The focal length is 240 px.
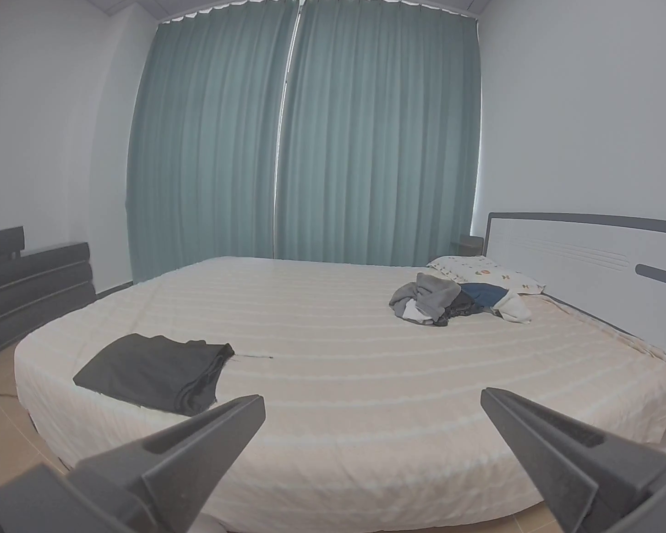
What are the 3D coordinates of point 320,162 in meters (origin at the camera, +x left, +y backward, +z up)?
(0.110, -1.844, 0.836)

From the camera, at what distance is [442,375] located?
0.441m

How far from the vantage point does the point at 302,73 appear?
168.7 centimetres

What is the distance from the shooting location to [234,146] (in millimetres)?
1858

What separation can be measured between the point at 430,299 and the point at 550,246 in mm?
857

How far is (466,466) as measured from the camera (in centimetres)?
24.1

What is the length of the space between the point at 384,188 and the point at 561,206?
50.21 inches

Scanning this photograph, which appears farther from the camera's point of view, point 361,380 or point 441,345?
point 441,345

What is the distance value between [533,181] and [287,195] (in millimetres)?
1758

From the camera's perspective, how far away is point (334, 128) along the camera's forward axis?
177.8 cm

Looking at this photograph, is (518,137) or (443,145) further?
(443,145)

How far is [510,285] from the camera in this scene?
0.951m

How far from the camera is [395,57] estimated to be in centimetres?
160.6

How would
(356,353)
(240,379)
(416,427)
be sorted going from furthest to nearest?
(356,353) > (240,379) > (416,427)

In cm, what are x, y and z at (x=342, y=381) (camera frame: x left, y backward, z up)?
(-1.4, -43.8, -22.6)

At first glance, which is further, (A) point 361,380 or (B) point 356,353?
(B) point 356,353

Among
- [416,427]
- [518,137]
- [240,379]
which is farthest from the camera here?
[518,137]

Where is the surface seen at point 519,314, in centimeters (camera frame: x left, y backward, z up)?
(-64.5, -66.7, -16.3)

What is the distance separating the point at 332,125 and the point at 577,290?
1957mm

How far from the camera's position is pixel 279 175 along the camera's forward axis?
188.8 cm

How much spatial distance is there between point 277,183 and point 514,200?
1.771 m

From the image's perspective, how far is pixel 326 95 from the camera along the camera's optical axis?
1.722 meters

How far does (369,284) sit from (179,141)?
84.15 inches
